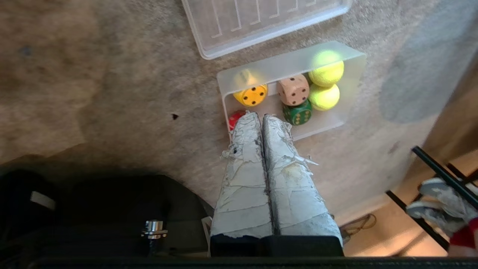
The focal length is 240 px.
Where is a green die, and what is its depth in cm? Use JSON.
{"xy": [297, 114], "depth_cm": 50.9}
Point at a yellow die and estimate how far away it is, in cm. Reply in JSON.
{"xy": [249, 96], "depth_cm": 42.8}
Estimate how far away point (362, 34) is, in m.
0.48
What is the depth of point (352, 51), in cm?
42.6
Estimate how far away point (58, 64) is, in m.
0.35
